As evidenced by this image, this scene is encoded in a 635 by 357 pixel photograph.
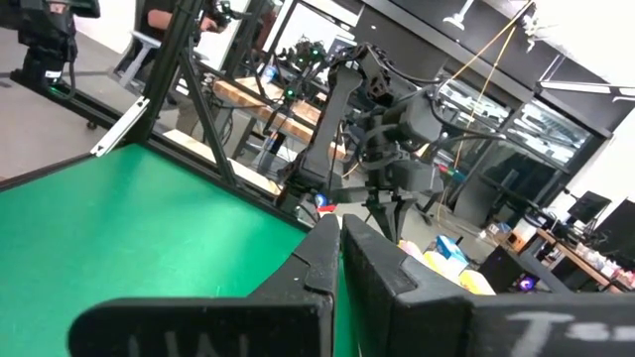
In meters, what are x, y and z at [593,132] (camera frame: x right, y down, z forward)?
(3.872, -0.594, 4.427)

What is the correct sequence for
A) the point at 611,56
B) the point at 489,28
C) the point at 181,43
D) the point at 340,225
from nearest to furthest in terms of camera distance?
the point at 340,225, the point at 181,43, the point at 611,56, the point at 489,28

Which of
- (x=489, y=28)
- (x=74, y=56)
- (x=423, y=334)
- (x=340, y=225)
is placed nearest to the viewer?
(x=423, y=334)

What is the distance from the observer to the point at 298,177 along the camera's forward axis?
70.0 centimetres

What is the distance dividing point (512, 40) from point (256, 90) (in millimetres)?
3673

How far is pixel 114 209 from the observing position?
0.488 meters

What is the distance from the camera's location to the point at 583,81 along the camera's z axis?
380.2 centimetres

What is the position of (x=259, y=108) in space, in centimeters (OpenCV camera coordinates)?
(-29.3, -34.8, 168.6)

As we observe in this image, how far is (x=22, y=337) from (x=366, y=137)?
0.451m

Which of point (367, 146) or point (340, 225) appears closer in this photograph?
point (340, 225)

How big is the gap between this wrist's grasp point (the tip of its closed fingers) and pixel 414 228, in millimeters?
3754

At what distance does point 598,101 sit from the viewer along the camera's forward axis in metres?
4.287

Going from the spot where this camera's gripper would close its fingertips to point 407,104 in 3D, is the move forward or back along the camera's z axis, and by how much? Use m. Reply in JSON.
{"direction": "forward", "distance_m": 0.321}

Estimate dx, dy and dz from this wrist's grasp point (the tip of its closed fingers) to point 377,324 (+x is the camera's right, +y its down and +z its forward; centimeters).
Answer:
(0.3, 1.3, -4.1)

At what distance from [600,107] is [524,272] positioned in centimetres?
297.9

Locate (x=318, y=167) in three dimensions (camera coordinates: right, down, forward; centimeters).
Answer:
(0.7, -1.7, 69.7)

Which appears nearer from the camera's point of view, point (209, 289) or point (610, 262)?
point (209, 289)

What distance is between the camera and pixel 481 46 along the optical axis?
3991 millimetres

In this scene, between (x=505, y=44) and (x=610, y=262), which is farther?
(x=505, y=44)

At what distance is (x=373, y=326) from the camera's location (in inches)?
2.79

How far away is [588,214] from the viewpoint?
11.283 feet

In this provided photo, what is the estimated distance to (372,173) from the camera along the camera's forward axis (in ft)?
1.609

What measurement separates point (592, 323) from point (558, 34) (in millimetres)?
4705

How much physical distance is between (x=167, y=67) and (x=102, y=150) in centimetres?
20.1

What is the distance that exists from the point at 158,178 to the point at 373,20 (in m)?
4.165

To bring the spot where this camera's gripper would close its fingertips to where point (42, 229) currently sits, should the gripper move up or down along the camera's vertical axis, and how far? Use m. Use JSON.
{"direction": "down", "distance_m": 0.049}

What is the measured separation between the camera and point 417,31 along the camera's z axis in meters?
4.022
